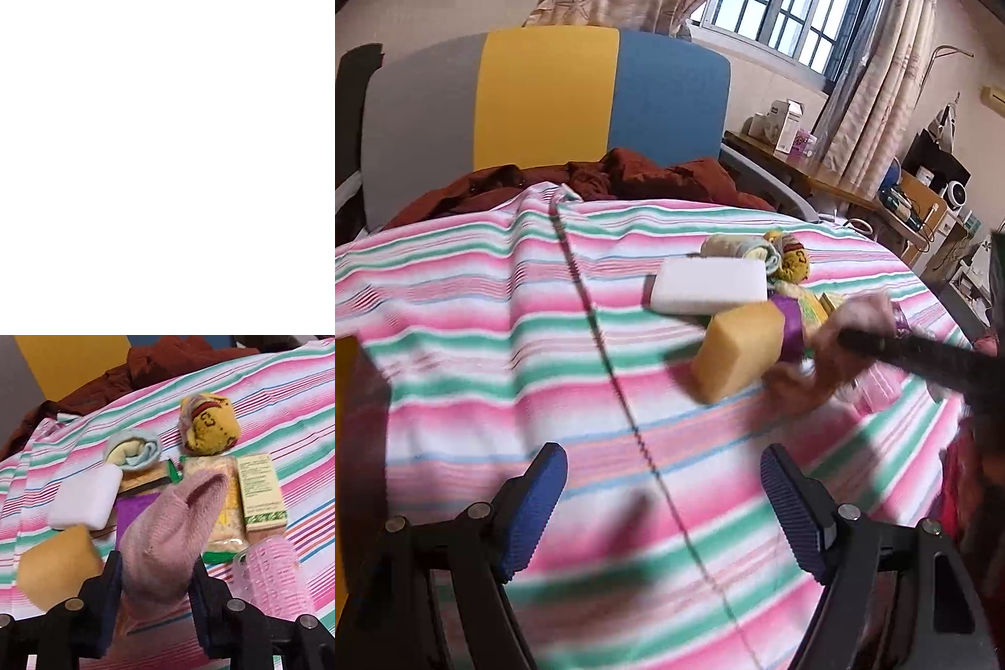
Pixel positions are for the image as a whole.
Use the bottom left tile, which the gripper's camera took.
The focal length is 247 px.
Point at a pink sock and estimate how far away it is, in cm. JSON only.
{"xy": [171, 536], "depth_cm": 9.5}
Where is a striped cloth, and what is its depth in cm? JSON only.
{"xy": [333, 405], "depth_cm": 22.9}
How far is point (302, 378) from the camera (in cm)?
27.3
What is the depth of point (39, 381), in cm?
78.9
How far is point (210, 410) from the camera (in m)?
0.221
